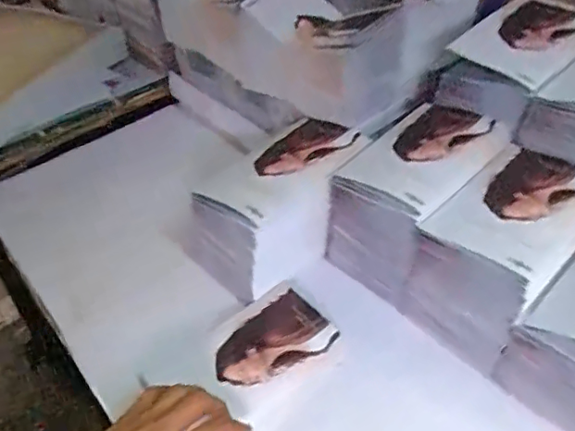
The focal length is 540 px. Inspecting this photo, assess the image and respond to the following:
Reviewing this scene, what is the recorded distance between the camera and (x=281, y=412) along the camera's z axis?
0.499 metres

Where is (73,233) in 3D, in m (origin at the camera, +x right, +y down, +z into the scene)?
(-0.272, 0.023, 0.678)

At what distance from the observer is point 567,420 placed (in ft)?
1.615

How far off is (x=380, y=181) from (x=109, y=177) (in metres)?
0.537

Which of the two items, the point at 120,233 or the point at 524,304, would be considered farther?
the point at 120,233

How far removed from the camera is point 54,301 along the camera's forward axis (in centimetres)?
67.3

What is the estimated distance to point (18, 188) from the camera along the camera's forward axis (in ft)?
2.651

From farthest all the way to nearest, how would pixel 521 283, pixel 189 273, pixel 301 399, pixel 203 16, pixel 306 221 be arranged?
pixel 203 16
pixel 189 273
pixel 306 221
pixel 301 399
pixel 521 283

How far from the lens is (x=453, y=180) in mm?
539

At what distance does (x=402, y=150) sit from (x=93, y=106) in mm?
474

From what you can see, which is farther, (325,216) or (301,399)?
(325,216)

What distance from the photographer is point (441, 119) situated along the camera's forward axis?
59.3cm

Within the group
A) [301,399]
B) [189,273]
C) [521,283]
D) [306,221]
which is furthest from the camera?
[189,273]

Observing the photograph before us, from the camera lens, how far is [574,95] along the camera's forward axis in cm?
53.2

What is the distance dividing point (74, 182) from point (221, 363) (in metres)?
0.473

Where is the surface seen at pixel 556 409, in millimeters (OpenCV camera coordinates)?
(236, 170, 495)

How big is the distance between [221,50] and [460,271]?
1.346ft

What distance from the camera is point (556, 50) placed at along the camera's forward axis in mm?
600

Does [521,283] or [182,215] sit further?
[182,215]

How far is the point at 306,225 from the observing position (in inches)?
23.64

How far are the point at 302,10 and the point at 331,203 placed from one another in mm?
273

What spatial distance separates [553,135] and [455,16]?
10.58 inches

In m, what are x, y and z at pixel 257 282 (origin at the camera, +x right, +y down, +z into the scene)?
(-0.036, 0.079, 0.644)
